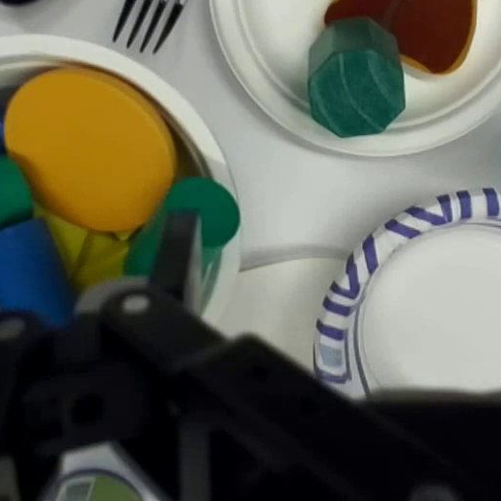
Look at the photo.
- width of the green block at pixel (355, 74): 0.037 m
- the green block at pixel (355, 74) camera depth: 0.270 m
